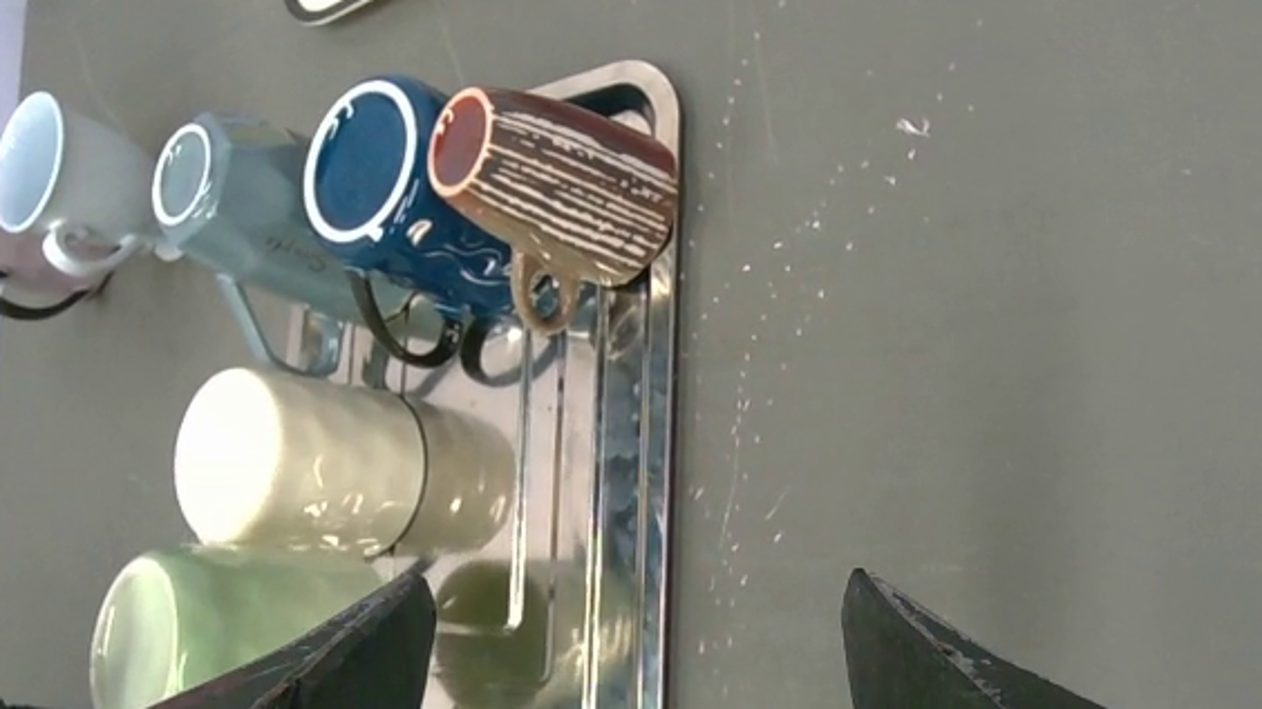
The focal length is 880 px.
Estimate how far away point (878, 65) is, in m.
0.340
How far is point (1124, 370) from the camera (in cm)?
28.4
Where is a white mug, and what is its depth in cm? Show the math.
Position in the image: (70, 186)
Edge pixels: (49, 262), (122, 136)
Size in pixels = sqrt((122 - 49)^2 + (262 - 136)^2) = 146 px
Actual size: about 9.2 cm
Depth = focal length * actual size / size in pixels = 880 * 9.2 / 146 = 55.5 cm
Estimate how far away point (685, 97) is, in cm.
38.7
